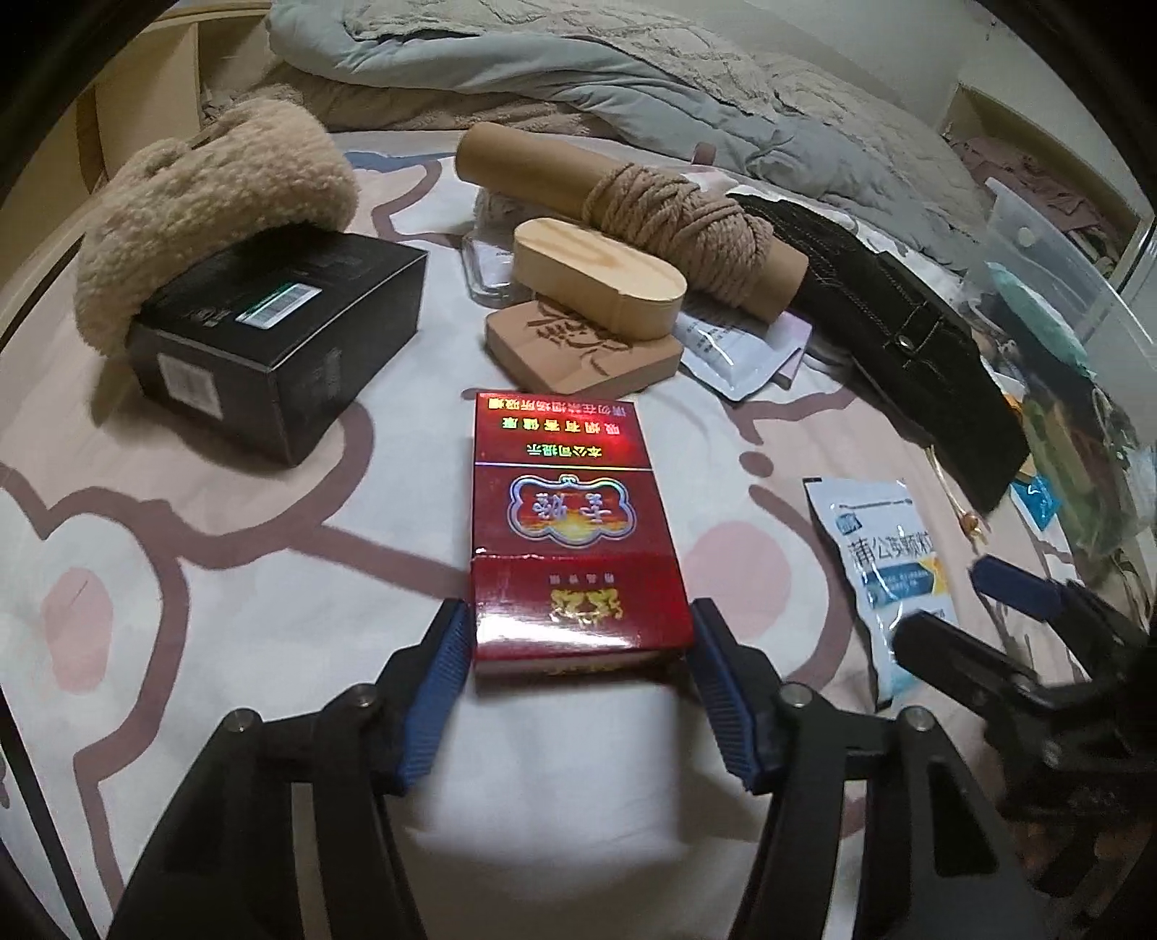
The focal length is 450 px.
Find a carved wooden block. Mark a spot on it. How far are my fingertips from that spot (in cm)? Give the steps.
Where the fingertips would meet: at (573, 611), depth ≈ 13.1 cm
Carved wooden block: at (578, 355), depth ≈ 17.6 cm
Ahead = object depth - fingertip depth = 17.6 - 13.1 = 4.5 cm
Right of the fingertips ≈ 0.2 cm
Down from the fingertips ≈ -9.2 cm
Straight-line distance = sqrt(ahead^2 + right^2 + down^2) = sqrt(4.5^2 + 0.2^2 + (-9.2)^2) = 10.2 cm
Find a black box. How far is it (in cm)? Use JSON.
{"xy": [283, 347], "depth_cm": 10.3}
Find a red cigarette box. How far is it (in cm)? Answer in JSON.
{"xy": [574, 535], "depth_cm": 11.5}
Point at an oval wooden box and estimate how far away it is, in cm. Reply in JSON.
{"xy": [599, 278], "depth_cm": 17.3}
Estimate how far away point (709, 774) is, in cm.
10.2
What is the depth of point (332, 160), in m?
0.12
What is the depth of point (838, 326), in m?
0.21
